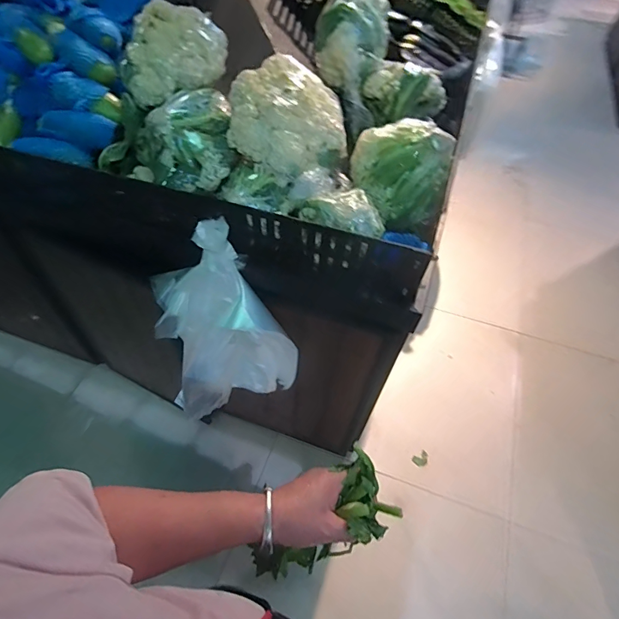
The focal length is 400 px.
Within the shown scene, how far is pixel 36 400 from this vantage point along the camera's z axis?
60.95 inches

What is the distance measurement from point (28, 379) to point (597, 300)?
261.7 cm

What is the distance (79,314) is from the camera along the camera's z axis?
129.9 cm

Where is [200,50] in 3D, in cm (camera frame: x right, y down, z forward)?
(-20.7, -47.9, 75.8)

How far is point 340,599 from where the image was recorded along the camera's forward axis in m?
1.255

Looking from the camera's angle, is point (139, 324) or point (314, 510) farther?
point (139, 324)

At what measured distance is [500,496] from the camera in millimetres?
1350

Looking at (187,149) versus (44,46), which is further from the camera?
(44,46)

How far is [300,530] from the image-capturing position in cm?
36.5

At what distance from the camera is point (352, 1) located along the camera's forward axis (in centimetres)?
87.2

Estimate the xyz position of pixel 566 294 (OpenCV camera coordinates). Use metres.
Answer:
(1.227, -0.062, 2.041)

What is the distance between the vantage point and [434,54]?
1274 mm

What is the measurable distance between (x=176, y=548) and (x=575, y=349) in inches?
75.48

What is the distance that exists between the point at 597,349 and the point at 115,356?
198.3cm

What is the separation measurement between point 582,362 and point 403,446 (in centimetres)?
89.9

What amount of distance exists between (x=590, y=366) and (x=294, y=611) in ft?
4.950

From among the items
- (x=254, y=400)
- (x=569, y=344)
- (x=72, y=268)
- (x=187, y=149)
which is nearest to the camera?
(x=187, y=149)

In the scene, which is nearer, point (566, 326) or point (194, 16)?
point (194, 16)

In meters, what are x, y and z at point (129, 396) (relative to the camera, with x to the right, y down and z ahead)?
(-0.720, 0.347, 1.513)

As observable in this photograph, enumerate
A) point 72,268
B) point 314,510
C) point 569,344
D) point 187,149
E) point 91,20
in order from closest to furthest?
point 314,510 < point 187,149 < point 91,20 < point 72,268 < point 569,344

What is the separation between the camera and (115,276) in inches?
43.62

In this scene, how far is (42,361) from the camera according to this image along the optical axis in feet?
5.288

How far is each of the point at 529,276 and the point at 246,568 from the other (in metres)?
1.894
